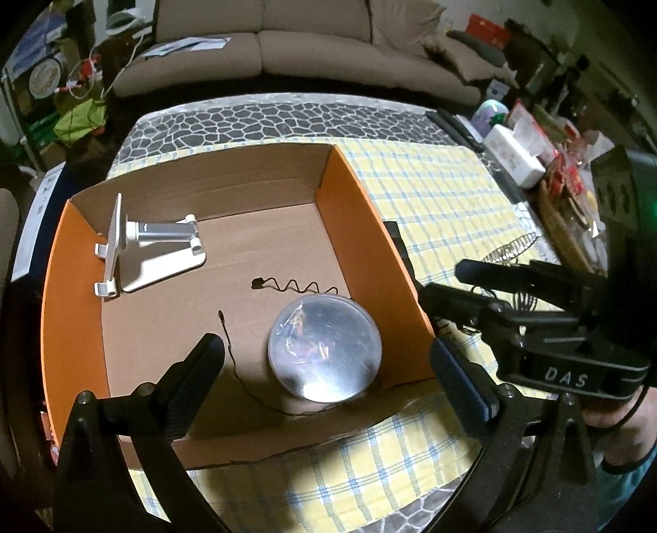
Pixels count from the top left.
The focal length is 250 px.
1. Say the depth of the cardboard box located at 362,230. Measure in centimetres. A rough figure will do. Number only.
22
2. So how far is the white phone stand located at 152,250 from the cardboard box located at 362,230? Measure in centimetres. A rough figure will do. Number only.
23
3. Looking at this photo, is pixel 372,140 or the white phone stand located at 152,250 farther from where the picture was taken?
pixel 372,140
